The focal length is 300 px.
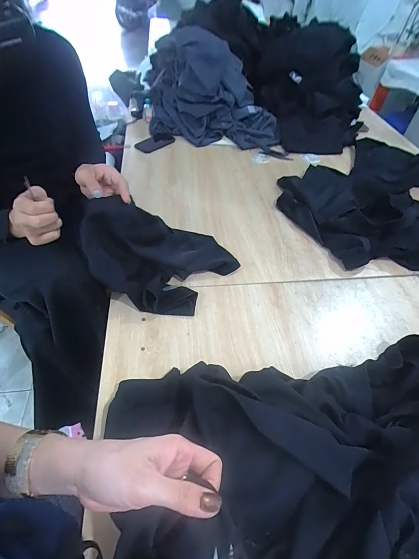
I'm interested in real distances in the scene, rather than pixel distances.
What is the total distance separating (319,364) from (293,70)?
43.44 inches

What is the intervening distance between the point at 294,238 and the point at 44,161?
2.045 feet

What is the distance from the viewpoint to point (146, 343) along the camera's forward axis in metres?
0.569

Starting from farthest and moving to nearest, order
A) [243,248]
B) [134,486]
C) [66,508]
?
[243,248] → [66,508] → [134,486]

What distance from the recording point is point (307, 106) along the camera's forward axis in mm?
1106

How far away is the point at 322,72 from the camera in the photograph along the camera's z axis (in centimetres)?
108.1

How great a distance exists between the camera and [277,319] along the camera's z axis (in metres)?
0.629

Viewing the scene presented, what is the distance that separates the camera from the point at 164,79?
1.091 m

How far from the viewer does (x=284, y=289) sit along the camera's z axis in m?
0.685

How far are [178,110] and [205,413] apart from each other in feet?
3.488

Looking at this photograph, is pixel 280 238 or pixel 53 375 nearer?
pixel 53 375

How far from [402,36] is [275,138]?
177.2 cm

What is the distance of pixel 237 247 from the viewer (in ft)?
2.491

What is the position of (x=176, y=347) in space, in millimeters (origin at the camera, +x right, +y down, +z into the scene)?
(-64, 131, 571)

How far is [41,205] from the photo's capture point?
19.46 inches

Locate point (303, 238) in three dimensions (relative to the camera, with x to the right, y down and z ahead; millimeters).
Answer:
(256, -112, 805)

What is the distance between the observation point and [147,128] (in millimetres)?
1171

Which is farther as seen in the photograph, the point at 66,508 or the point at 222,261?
the point at 222,261

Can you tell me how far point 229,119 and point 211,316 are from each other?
826 mm

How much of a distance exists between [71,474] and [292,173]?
98.2 cm

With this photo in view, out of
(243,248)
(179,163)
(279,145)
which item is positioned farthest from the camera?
(279,145)

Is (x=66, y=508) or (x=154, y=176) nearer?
(x=66, y=508)

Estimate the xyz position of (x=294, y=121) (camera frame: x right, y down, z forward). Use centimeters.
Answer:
(32.1, -59.3, 111.2)
